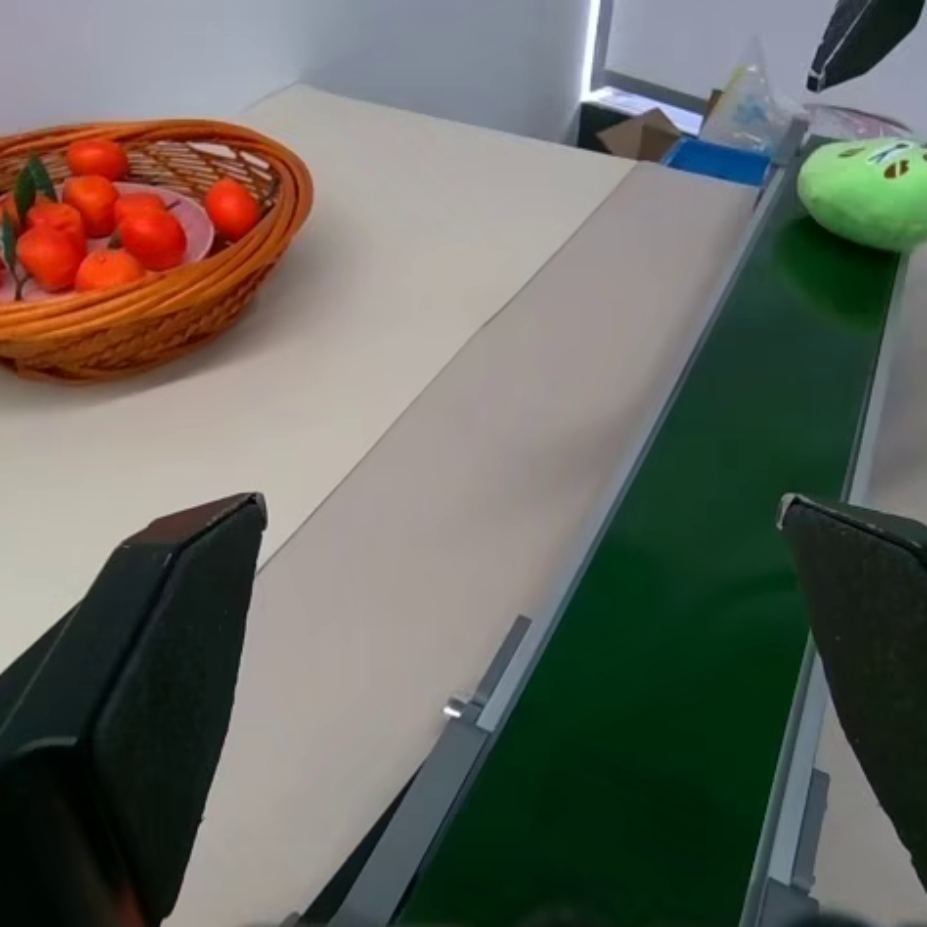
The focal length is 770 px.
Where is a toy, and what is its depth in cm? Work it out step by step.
Pixel: (882, 194)
Edge pixels: (870, 244), (905, 139)
Apparent span = sqrt((905 - 870)**2 + (244 - 139)**2) = 111 px
Actual span ~ 6.5 cm
Depth = focal length * actual span / apparent span = 770 * 6.5 / 111 = 45.1 cm
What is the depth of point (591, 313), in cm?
50.2
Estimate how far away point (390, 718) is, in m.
0.295
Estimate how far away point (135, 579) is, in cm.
7.2
